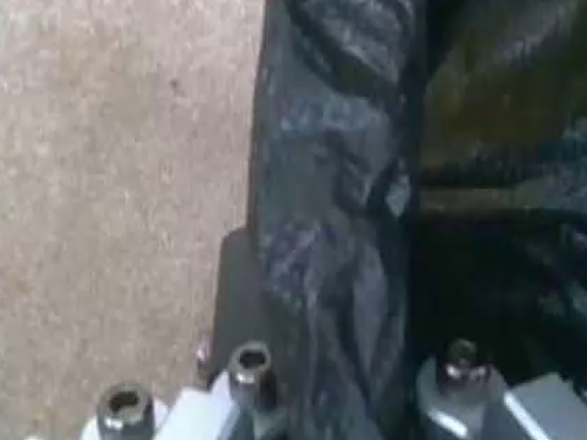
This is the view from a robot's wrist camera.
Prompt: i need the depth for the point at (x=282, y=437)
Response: Approximately 10.0 cm

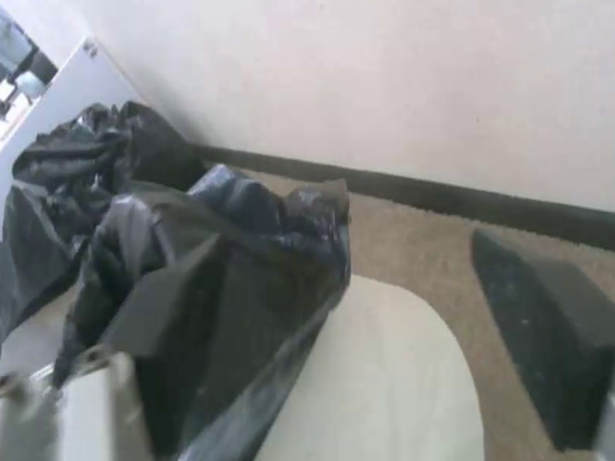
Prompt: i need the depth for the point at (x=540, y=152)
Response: Approximately 49.0 cm

